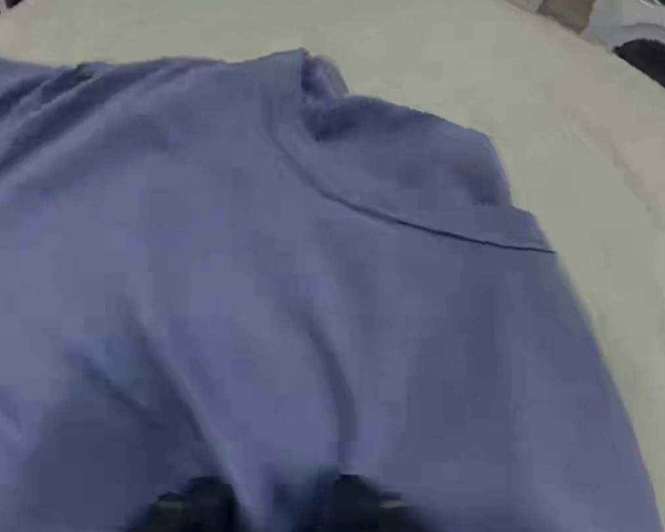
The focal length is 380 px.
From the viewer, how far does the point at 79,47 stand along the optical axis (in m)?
0.227

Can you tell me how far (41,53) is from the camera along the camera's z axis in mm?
228

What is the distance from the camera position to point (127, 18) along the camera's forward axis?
0.860ft

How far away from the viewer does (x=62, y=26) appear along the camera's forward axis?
0.259 meters

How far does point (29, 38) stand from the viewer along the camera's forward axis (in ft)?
0.815

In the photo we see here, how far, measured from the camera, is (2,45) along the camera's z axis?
0.246 metres

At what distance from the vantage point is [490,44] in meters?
0.334

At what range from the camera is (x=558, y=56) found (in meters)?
0.392

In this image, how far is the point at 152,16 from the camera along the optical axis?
0.860ft
